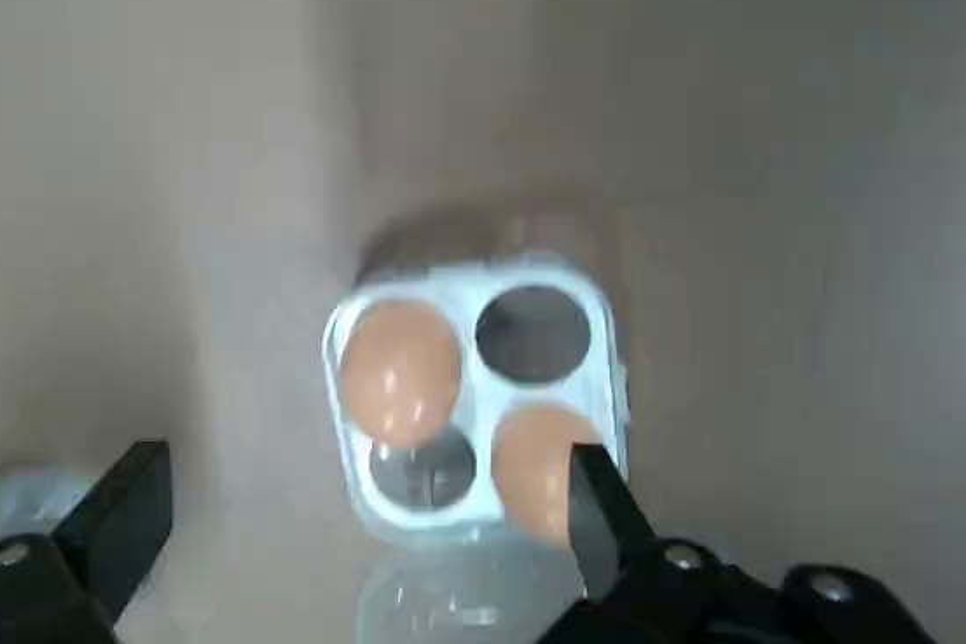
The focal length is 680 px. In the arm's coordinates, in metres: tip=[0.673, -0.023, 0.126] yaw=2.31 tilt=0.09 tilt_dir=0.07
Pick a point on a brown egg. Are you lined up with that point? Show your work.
Brown egg: at (400, 363)
Where the gripper would land: (402, 339)
Offset right in the image ≈ 0.000 m
Offset up in the image ≈ -0.006 m
Image right, in the arm's axes = (cos(yaw), sin(yaw)) = (cos(2.31), sin(2.31)) = (-0.674, 0.739)
Image up, in the arm's axes = (-sin(yaw), cos(yaw)) = (-0.739, -0.674)
Move = offset right × image right + offset up × image up = 0.000 × (-0.674, 0.739) + (-0.006) × (-0.739, -0.674) = (0.004, 0.004) m
New position = tip + move = (0.673, -0.023) + (0.004, 0.004) = (0.677, -0.019) m
Length of the move = √(0.004² + 0.004²) = 0.006 m
Lined up (within 0.02 m)? 0.006 < 0.02, so yes
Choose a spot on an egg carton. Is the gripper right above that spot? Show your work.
Egg carton: at (428, 494)
Where the gripper would land: (402, 339)
Offset right in the image ≈ 0.007 m
Offset up in the image ≈ -0.069 m
Image right, in the arm's axes = (cos(yaw), sin(yaw)) = (cos(2.31), sin(2.31)) = (-0.674, 0.739)
Image up, in the arm's axes = (-sin(yaw), cos(yaw)) = (-0.739, -0.674)
Move = offset right × image right + offset up × image up = 0.007 × (-0.674, 0.739) + (-0.069) × (-0.739, -0.674) = (0.046, 0.052) m
New position = tip + move = (0.673, -0.023) + (0.046, 0.052) = (0.719, 0.029) m
Length of the move = √(0.046² + 0.052²) = 0.069 m
Lined up (within 0.02 m)? 0.069 ≥ 0.02, so no
